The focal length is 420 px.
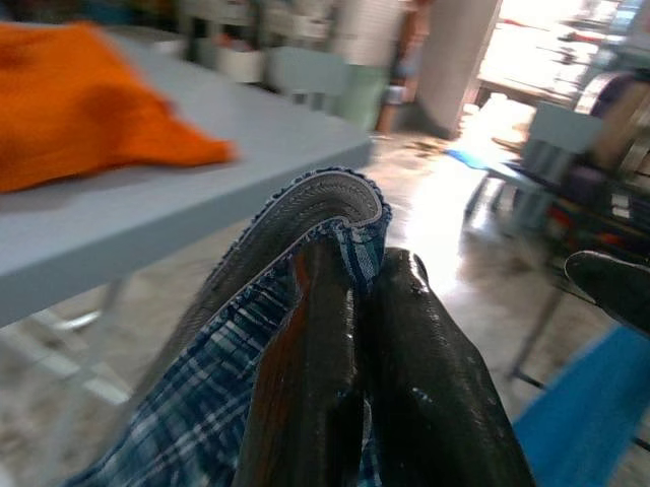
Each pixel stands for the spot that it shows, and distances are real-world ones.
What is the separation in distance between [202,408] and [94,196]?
30.6 centimetres

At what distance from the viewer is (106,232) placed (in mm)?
328

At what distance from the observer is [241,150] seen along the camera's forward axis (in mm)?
485

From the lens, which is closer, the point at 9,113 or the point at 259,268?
the point at 259,268

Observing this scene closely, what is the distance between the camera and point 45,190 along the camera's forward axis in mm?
349

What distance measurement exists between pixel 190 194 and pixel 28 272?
0.469ft

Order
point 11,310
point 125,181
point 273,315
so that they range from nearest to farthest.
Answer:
point 273,315
point 11,310
point 125,181

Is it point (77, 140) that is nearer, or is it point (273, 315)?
point (273, 315)

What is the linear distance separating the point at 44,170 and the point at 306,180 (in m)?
0.32

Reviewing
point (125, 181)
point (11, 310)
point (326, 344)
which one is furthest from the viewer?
point (125, 181)

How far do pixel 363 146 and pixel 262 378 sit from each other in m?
0.54

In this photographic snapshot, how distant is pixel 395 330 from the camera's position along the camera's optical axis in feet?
0.22

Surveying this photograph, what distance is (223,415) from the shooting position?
0.12 metres

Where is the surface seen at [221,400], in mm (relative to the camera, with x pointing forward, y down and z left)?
(119, 46, 31)

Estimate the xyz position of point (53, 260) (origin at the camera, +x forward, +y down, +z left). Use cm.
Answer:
(30.5, 1.3, 20.5)

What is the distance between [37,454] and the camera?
0.84 m

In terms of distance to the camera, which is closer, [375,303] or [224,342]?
[375,303]

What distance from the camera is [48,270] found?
306 millimetres

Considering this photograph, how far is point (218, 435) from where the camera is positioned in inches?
4.68

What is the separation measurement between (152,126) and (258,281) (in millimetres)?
327

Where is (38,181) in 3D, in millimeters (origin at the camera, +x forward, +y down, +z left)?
(335, -51, 238)

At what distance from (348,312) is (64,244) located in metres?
0.32

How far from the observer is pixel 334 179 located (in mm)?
109
